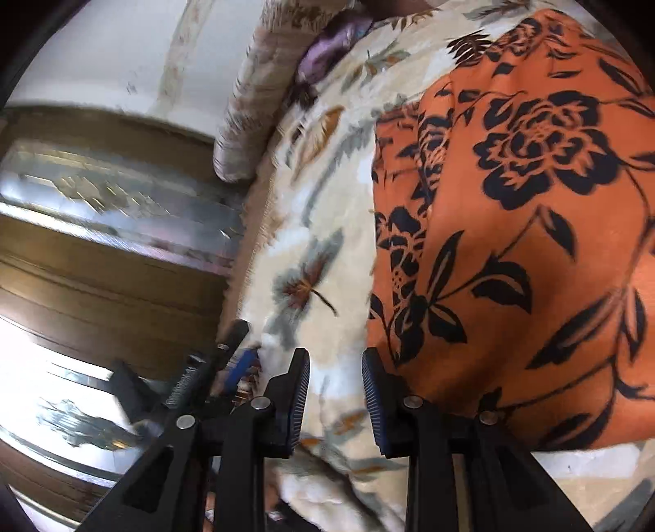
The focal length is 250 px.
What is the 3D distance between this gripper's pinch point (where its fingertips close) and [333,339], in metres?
0.092

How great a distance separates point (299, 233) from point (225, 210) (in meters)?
0.728

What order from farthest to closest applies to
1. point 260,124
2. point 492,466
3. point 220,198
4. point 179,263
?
point 220,198, point 179,263, point 260,124, point 492,466

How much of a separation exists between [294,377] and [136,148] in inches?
44.66

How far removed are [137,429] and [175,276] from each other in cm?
77.4

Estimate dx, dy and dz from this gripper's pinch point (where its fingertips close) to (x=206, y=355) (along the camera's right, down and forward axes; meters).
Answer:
(-0.096, 0.015, 0.040)

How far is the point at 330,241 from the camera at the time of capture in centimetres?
26.3

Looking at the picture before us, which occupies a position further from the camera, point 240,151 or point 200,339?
point 200,339

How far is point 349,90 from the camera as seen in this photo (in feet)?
1.112

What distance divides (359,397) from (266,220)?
1.302 feet

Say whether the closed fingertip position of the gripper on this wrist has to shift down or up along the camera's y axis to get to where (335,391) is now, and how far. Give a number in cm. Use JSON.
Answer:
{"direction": "down", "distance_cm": 5.1}

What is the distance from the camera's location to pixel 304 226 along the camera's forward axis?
0.334m

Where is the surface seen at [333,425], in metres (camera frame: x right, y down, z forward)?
(0.001, 0.117, 0.191)

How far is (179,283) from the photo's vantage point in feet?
2.501

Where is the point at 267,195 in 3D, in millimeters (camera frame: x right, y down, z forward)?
(-138, -197, 503)

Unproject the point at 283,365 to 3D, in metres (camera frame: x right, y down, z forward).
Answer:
(-0.055, 0.089, 0.277)

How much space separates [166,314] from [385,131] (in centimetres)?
84.1

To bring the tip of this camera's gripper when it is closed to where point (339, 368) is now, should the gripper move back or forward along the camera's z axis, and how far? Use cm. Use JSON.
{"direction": "forward", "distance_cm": 7.6}

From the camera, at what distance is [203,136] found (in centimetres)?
83.3

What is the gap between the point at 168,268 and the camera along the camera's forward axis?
2.441 ft

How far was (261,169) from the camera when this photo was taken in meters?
0.560

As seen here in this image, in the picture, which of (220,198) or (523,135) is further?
(220,198)

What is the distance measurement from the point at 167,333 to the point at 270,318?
2.035 feet

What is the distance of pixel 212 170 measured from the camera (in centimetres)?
87.7

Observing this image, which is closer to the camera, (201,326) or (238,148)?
(238,148)

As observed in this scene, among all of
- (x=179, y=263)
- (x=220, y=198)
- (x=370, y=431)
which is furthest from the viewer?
(x=220, y=198)
